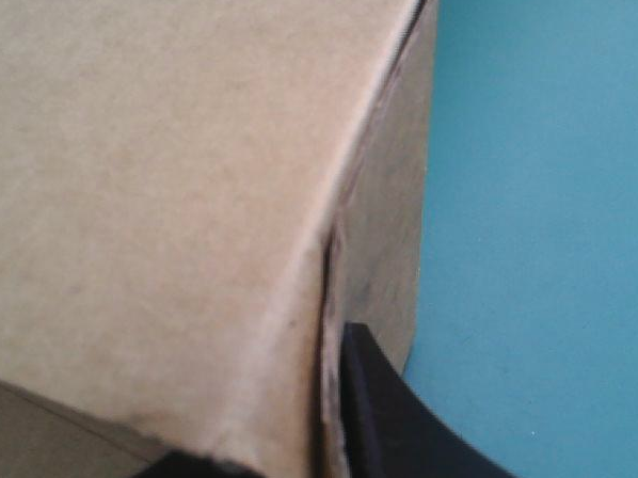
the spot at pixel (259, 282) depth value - 7.2 centimetres
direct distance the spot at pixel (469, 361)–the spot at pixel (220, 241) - 22.3 centimetres
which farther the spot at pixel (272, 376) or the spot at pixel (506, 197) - the spot at pixel (506, 197)
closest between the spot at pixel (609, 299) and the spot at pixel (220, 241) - the spot at pixel (220, 241)
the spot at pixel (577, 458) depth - 24.6 centimetres
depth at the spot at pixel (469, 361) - 26.9 centimetres
